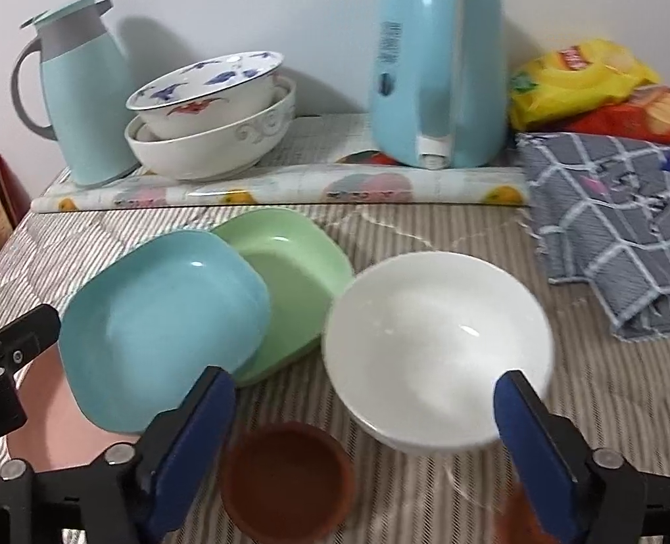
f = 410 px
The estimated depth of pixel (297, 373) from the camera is 26.5 cm.
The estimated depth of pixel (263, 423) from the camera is 24.4 cm.
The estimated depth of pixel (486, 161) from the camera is 37.8 cm.
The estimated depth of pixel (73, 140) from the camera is 41.3 cm.
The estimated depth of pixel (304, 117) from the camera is 50.4 cm.
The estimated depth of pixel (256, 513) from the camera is 18.7 cm.
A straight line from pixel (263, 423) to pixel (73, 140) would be 42.3 cm long.
